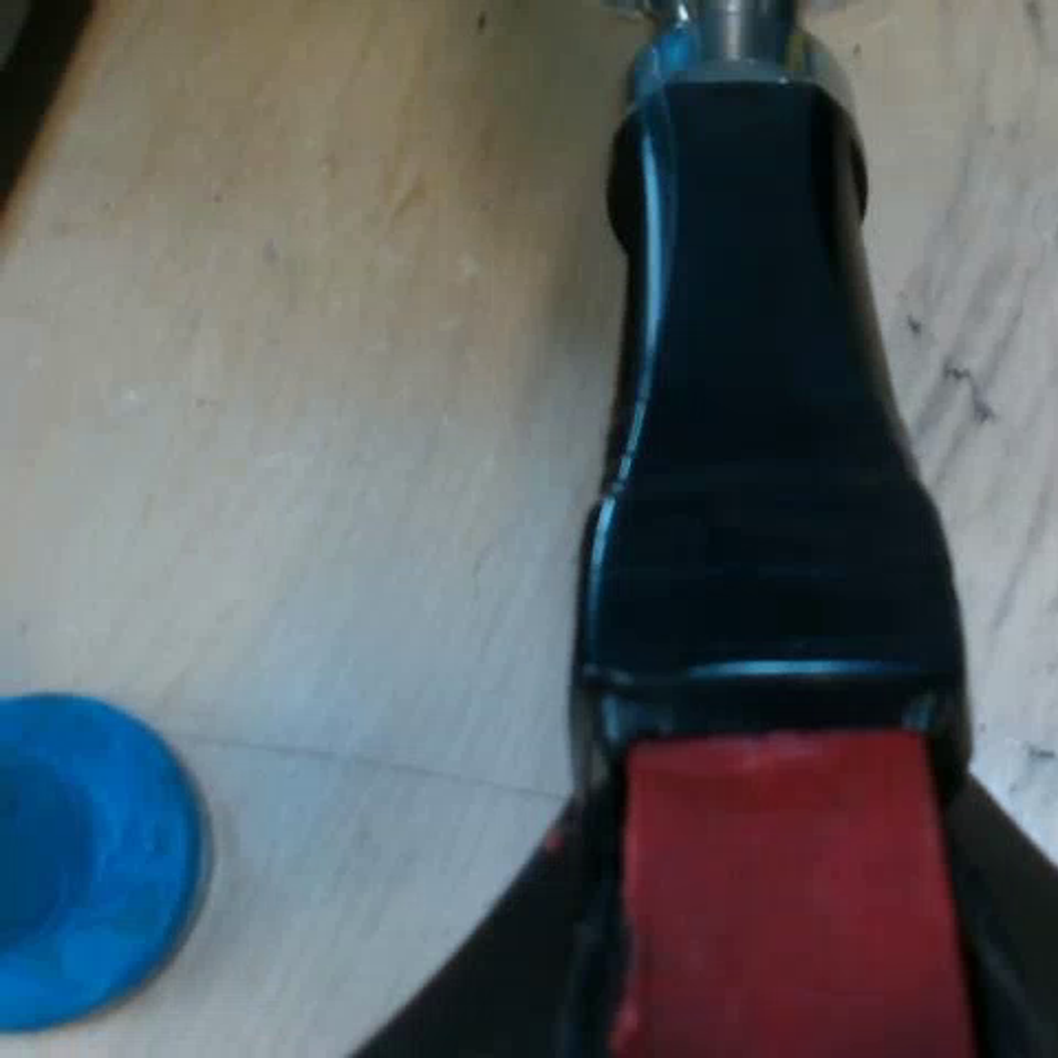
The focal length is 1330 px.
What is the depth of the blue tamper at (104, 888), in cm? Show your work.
Real size ≈ 4.4 cm
Edges: (104, 704), (104, 1008)
Size in the image = 1008 − 704 = 304 px
Distance = focal length × real size / size in the image = 1330 × 4.4 / 304 = 19.3 cm
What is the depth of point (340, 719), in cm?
21.7
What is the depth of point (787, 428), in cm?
10.8
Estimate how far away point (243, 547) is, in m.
0.227
